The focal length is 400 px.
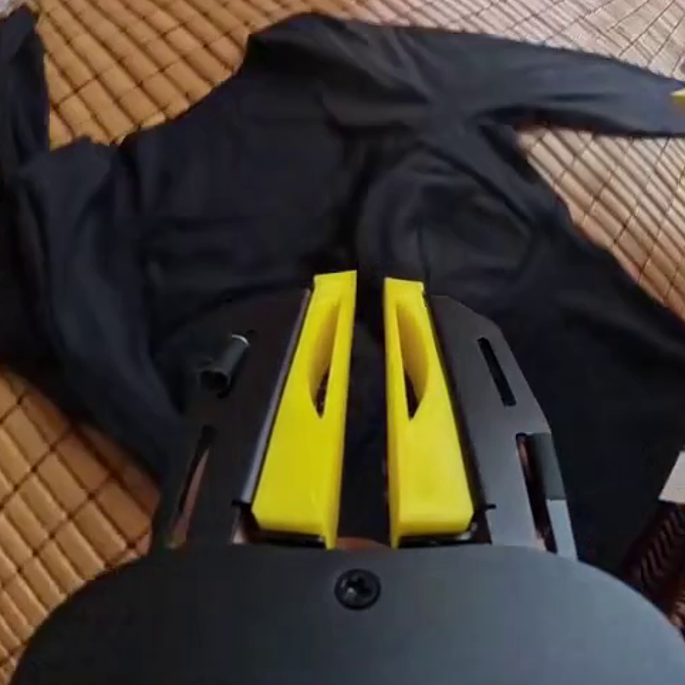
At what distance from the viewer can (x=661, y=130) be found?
1.148 ft

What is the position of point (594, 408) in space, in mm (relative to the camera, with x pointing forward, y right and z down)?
(272, 193, 57)

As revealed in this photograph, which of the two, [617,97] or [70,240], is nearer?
[70,240]

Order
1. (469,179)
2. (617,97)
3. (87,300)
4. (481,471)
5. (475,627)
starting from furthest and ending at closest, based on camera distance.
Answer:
(617,97) → (469,179) → (87,300) → (481,471) → (475,627)

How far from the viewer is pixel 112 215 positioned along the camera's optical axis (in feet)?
0.805

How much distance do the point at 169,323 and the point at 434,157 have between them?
0.723ft

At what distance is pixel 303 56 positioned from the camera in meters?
0.280

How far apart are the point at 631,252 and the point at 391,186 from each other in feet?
0.819

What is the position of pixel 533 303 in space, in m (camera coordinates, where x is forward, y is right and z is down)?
(0.268, 0.138, -0.025)

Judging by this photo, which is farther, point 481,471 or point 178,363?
point 178,363

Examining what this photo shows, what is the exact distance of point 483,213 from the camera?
0.271 meters

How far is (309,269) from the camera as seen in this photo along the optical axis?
0.824 feet

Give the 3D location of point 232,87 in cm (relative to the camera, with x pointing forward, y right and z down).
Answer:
(28.0, -9.6, -20.6)

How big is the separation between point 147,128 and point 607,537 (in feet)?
1.595

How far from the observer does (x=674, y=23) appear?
1.481 feet

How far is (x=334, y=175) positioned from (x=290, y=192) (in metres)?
0.036

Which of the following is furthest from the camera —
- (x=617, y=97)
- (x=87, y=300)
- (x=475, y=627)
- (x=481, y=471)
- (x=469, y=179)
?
(x=617, y=97)

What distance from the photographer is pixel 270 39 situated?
27.6cm

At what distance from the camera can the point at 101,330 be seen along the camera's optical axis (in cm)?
21.3

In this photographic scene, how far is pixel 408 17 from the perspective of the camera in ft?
1.067

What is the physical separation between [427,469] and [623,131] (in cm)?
47.4

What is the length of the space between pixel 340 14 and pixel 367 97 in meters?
0.129

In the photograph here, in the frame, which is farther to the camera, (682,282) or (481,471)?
(682,282)
